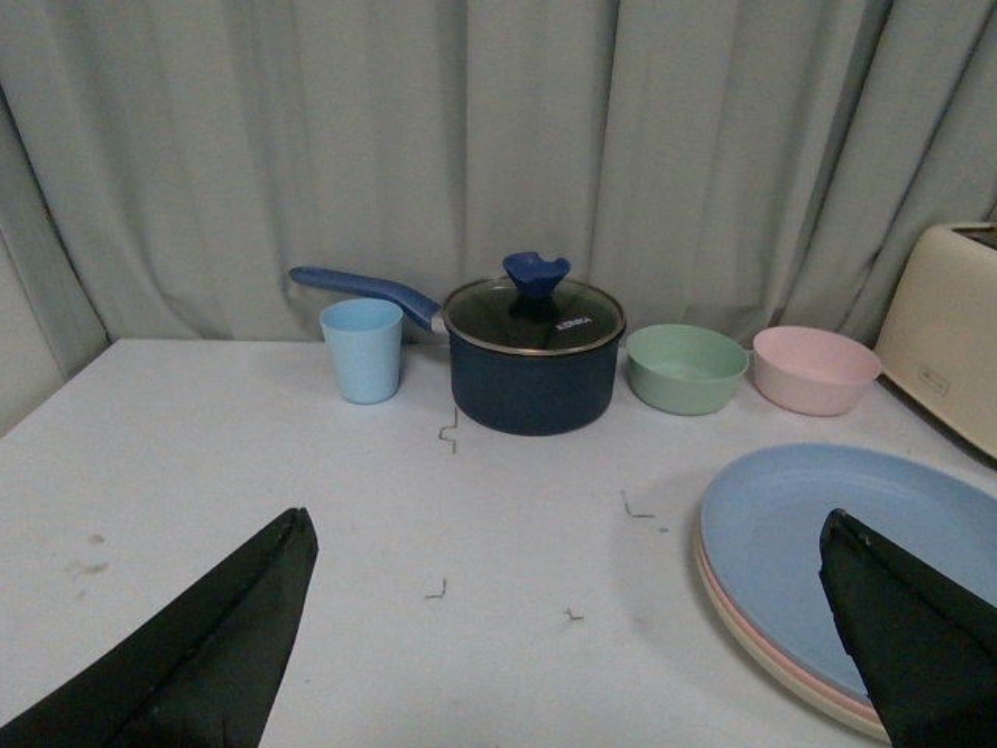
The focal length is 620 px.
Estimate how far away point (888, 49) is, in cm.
52.7
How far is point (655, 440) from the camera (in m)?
0.57
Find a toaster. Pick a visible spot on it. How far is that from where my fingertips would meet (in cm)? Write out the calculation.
Where the fingertips would meet: pixel (552, 514), depth ≈ 10.2 cm
Toaster: pixel (937, 346), depth ≈ 58.2 cm
Forward = object depth - fingertip depth = 58.2 - 10.2 = 48.0 cm
Right of the fingertips ≈ 40.6 cm
Down from the fingertips ≈ -5.6 cm
Straight-line distance = √(forward² + right² + down²) = √(48.0² + 40.6² + (-5.6)²) = 63.1 cm
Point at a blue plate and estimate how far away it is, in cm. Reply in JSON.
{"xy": [767, 507], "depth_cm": 46.2}
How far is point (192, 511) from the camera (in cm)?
47.5
